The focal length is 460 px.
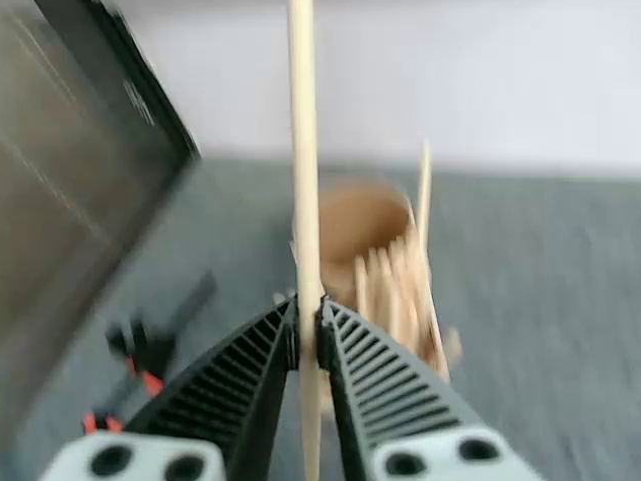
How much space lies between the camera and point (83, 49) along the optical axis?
53.4 centimetres

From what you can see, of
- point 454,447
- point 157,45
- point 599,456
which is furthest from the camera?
point 157,45

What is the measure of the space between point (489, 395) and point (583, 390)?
7.1cm

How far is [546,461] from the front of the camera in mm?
336

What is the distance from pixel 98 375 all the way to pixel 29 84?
0.320 meters

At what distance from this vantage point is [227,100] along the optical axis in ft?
1.921

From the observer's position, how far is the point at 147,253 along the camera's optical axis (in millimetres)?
569

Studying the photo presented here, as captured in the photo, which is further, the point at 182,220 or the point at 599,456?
the point at 182,220

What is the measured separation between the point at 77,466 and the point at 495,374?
369mm

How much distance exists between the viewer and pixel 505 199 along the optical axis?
496 millimetres

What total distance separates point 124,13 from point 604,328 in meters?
0.591

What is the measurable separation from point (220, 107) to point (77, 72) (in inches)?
6.64

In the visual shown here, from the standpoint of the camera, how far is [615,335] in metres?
0.381

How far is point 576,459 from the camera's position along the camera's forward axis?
1.091 ft

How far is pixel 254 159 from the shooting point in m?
0.639

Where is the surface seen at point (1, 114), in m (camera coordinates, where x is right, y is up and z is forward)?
(-0.332, 0.131, 0.475)

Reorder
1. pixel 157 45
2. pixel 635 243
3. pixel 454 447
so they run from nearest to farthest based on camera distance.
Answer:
1. pixel 454 447
2. pixel 635 243
3. pixel 157 45

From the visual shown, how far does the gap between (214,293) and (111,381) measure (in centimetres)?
13.2

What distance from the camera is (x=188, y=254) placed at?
1.812ft

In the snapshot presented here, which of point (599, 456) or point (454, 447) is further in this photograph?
point (599, 456)

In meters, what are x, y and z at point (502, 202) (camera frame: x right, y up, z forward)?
(0.195, 0.041, 0.494)

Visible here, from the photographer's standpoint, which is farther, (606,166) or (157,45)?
(157,45)

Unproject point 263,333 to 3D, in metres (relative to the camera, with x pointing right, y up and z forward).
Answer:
(-0.015, -0.025, 0.121)
